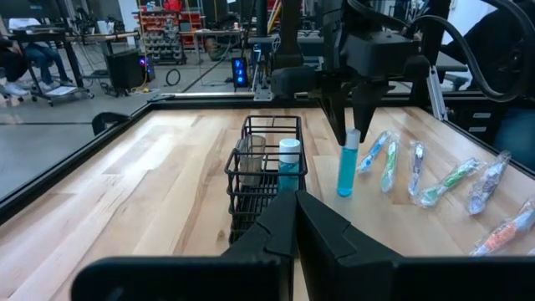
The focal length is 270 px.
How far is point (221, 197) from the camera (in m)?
0.437
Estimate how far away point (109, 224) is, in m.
0.393
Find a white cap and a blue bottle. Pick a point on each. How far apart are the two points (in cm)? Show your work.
White cap: pixel (354, 133), depth ≈ 36.6 cm
Blue bottle: pixel (349, 150), depth ≈ 38.0 cm
Offset across the image ≈ 2.2 cm
Depth offset = 38.0 − 36.6 = 1.4 cm
Straight-line distance = √(offset across the image² + depth offset²) = √(2.2² + 1.4²) = 2.6 cm
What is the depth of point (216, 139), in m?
0.627
